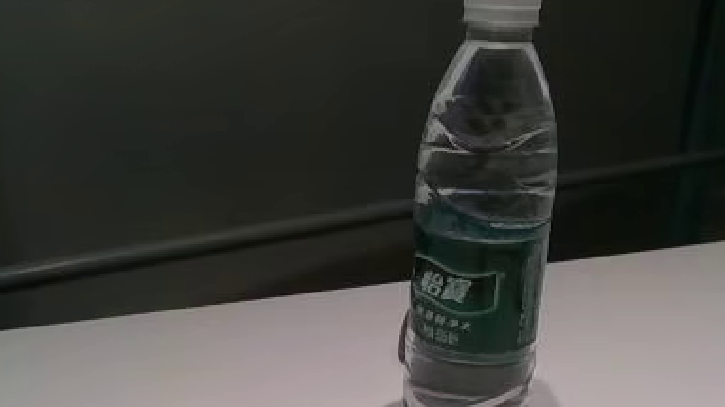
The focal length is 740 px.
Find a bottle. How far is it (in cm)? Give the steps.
Location: (487, 158)
Endpoints: (414, 217), (548, 231)
Apparent size = √((548 − 414)² + (231 − 217)²) = 135 px
True size ≈ 5.9 cm
Distance from the camera = focal length × true size ÷ apparent size = 740 × 5.9 ÷ 135 = 32.3 cm
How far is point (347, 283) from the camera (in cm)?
113.1
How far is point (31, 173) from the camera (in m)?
0.871
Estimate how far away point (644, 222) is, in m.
1.371
